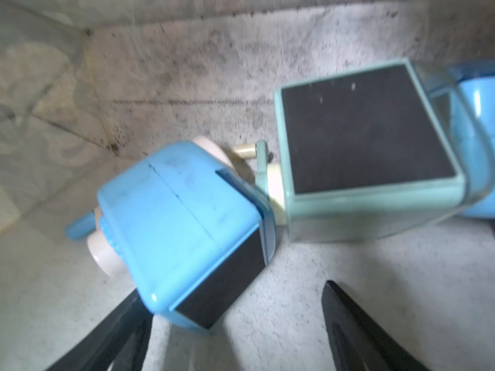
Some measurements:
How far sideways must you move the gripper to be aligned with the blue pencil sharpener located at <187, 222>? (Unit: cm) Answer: 2.1 centimeters to the left
